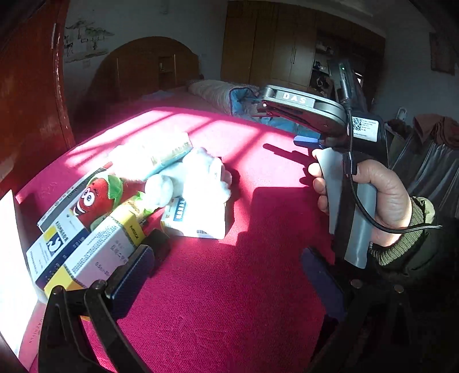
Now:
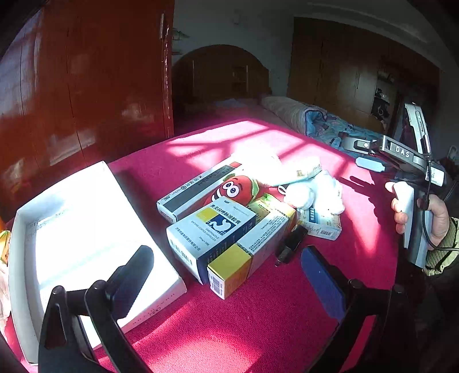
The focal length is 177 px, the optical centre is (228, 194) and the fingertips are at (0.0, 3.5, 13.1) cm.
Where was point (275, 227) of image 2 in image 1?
[102, 241]
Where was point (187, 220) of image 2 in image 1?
[37, 242]
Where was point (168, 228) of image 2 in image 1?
[27, 252]
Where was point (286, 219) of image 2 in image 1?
[118, 228]
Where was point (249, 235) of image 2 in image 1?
[75, 254]
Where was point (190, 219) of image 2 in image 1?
[39, 241]
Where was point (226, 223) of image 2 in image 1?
[57, 242]
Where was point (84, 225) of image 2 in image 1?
out of view
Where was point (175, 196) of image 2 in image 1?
[49, 215]
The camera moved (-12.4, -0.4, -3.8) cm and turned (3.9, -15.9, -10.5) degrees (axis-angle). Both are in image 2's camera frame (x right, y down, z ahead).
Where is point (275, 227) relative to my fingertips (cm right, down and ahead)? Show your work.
Same point in image 1: (102, 241)
Lens distortion: too large to triangulate
Depth by eye ≈ 18.0 cm
Right of the camera ≈ 5.0 cm
Down from the camera ≈ 3.5 cm
Offset = (right, down, depth) - fingertips = (5.0, 3.5, 18.0) - (0.0, 3.5, 13.1) = (5.0, 0.0, 4.9) cm
Between the fingers? no
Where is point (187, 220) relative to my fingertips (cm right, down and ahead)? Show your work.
Same point in image 1: (37, 242)
Lens distortion: too large to triangulate
Depth by eye ≈ 17.4 cm
Right of the camera = (x - centre x) × depth / focal length = (187 - 228) × 17.4 / 177 = -4.0 cm
Down from the camera = (y - centre y) × depth / focal length = (220 - 194) × 17.4 / 177 = 2.6 cm
Offset = (right, down, depth) - fingertips = (-4.0, 2.6, 17.4) - (0.0, 3.5, 13.1) = (-4.0, -0.9, 4.3) cm
Between the fingers? no
